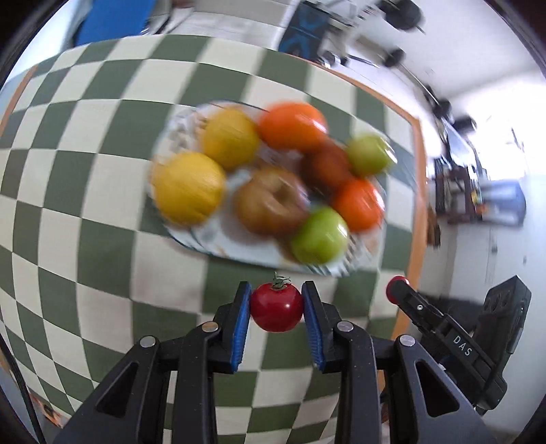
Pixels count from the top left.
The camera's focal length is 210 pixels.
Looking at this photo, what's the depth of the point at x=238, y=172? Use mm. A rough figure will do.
213

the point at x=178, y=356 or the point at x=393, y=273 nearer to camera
point at x=178, y=356

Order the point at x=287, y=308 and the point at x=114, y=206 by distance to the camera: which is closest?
point at x=287, y=308

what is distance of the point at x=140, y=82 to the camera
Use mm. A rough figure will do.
170

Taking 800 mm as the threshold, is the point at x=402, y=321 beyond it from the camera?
no

